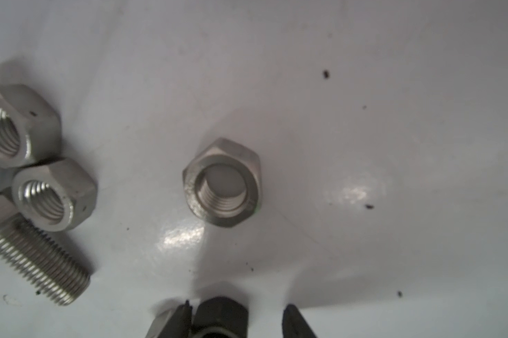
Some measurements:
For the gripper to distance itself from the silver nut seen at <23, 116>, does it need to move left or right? Right
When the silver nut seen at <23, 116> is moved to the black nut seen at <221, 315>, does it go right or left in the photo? Right
